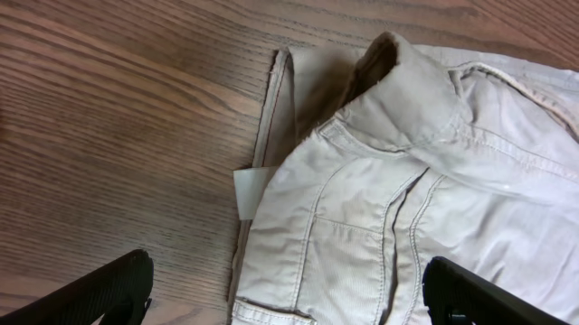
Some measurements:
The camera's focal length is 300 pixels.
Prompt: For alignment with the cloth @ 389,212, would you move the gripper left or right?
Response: right

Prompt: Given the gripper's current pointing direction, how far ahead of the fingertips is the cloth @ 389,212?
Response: roughly 117 millimeters

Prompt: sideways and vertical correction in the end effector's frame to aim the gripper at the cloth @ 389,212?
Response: 77 millimeters right, 63 millimeters down

